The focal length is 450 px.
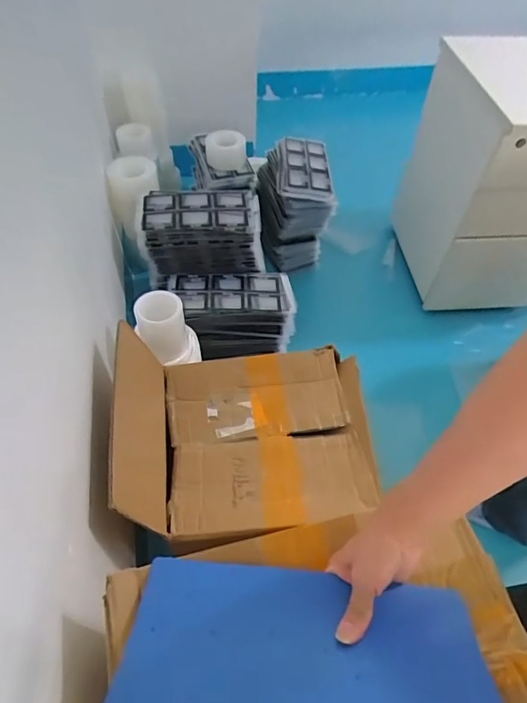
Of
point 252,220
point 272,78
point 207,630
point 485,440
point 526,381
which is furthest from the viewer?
point 272,78

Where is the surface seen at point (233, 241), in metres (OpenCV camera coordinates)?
(-0.082, -0.302, 1.240)

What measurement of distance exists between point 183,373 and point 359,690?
0.677 meters

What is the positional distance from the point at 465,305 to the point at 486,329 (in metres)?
0.102

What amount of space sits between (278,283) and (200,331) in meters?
0.248

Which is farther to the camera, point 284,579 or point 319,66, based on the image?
point 319,66

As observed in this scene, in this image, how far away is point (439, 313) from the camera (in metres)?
1.471

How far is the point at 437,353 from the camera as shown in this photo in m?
1.387

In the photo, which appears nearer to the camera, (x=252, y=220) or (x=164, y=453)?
(x=164, y=453)

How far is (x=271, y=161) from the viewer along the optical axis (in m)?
1.601

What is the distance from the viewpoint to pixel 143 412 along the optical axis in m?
0.875

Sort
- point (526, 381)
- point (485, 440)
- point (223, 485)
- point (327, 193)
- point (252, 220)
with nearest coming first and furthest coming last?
point (526, 381) < point (485, 440) < point (223, 485) < point (252, 220) < point (327, 193)

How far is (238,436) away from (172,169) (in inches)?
55.85

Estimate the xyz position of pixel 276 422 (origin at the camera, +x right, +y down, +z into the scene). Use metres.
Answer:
(0.027, 0.148, 0.944)

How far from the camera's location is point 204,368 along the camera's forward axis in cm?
96.0

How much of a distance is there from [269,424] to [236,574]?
0.473 m

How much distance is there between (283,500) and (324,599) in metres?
0.386

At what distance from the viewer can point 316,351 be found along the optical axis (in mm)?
995

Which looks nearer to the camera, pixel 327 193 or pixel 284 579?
pixel 284 579

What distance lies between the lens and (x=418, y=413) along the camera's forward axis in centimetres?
129.6

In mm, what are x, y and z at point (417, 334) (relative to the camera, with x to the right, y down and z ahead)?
(489, -53, 1433)

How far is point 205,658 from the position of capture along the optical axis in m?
0.406

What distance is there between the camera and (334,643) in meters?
0.413
